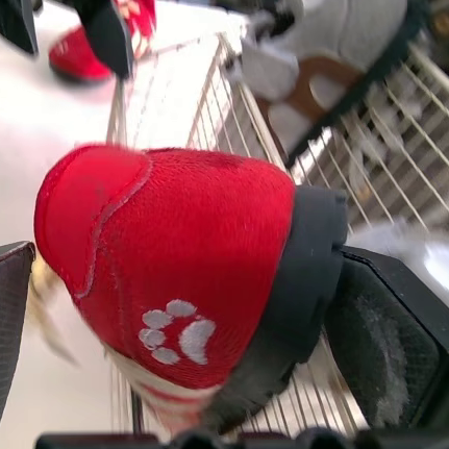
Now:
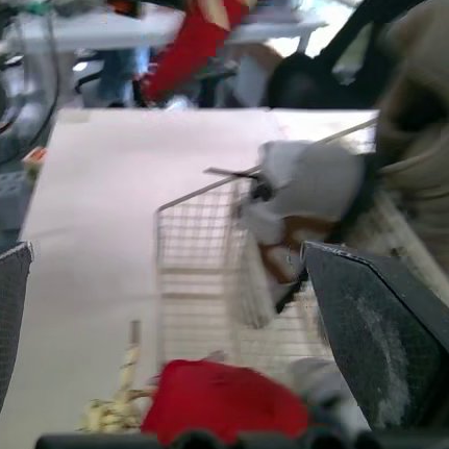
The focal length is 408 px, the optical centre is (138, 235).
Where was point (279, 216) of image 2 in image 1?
[296, 55]
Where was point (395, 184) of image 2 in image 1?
[446, 23]
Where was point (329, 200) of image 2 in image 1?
[364, 36]
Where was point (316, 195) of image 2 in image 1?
[349, 26]
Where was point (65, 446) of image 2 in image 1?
on the gripper
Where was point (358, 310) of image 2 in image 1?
on the gripper
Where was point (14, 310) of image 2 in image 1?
on the gripper
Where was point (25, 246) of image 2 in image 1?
on the gripper
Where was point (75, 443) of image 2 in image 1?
on the gripper
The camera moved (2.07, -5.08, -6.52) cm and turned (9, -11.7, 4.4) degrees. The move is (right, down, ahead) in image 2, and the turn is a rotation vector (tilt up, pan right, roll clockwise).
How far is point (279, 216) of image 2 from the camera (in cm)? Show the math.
Match in image 1: (296, 55)
Lens distortion: small
Without the rotation = (296, 55) rotated by (-9, 11.7, -4.4) degrees = (375, 98)
Shift in y = 98 - 216 = -118 px
Pixels from centre = 98 - 235 = -137 px
Depth = (focal length * move down - pixels from centre * move ahead) / shift = (408 * (-5.08) - (-137) * (-6.52)) / (-118) = (-2072.64 - 893.24) / (-118) = -2965.88 / (-118) = 25.1 cm
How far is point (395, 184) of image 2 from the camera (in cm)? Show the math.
Match in image 1: (446, 23)
Lens distortion: too large to triangulate
Estimated depth: about 22.6 cm
